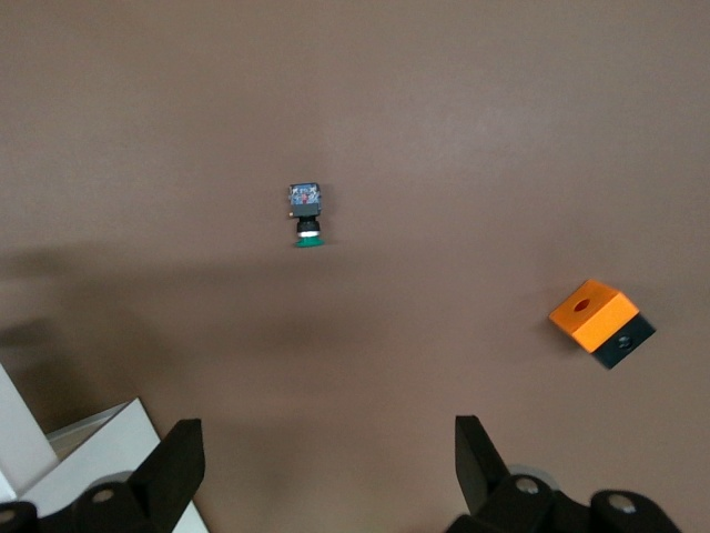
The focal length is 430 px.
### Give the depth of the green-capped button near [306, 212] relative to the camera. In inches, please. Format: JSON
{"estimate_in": 21.1}

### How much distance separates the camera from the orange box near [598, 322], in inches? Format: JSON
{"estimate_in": 19.4}

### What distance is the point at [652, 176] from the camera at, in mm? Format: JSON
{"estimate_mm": 528}

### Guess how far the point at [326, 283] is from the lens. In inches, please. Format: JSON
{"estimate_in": 22.8}

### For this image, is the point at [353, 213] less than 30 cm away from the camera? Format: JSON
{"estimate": false}

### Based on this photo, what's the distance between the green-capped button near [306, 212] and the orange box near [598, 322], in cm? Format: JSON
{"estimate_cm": 36.8}

